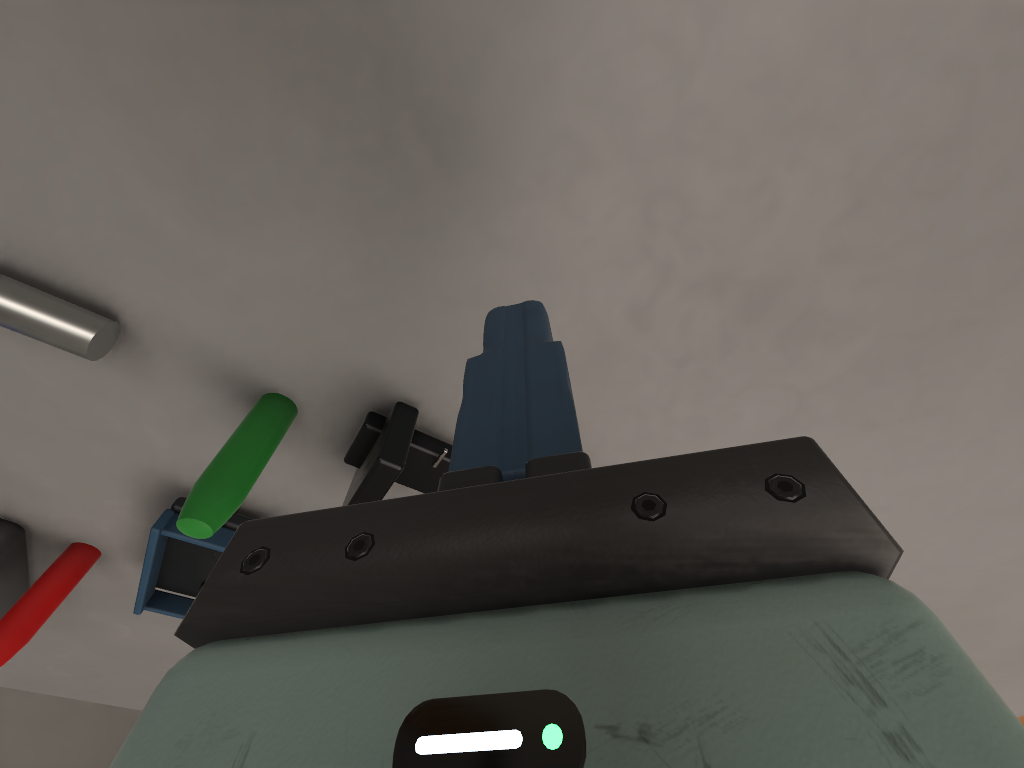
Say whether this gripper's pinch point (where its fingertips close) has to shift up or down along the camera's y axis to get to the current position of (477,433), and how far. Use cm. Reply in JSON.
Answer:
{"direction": "down", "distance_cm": 2.7}

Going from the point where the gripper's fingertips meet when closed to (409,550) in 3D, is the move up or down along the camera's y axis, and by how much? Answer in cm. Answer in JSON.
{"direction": "down", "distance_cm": 4.0}

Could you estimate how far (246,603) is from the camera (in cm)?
6.2

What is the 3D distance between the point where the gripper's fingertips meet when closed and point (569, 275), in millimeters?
85

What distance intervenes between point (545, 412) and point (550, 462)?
0.052 feet

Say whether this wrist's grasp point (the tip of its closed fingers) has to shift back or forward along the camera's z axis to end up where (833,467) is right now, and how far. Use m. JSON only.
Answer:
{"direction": "back", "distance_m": 0.095}

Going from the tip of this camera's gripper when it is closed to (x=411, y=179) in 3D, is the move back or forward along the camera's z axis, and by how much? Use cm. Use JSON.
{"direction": "forward", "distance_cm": 4.3}

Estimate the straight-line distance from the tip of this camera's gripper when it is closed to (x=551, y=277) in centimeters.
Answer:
8.3

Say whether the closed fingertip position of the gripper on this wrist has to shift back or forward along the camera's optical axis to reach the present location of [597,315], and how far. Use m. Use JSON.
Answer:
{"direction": "forward", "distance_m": 0.084}

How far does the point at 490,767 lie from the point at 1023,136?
30.2cm

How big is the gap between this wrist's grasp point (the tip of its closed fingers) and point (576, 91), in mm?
109

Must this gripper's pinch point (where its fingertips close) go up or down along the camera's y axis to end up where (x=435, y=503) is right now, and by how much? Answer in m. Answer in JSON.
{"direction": "down", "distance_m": 0.035}

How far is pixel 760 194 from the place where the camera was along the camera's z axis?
0.200 metres

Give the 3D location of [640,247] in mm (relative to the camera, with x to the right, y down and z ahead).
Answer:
(64, -68, 214)

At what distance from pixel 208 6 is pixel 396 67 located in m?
0.070

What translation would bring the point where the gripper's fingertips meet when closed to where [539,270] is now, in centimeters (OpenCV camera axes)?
(1.0, -4.2, 6.9)

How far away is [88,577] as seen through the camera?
0.396 metres

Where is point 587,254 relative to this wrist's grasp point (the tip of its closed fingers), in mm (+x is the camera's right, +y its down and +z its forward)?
(34, -49, 64)

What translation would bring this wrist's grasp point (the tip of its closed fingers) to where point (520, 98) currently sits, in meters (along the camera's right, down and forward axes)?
(0.000, -0.102, 0.025)

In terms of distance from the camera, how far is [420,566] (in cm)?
6.0
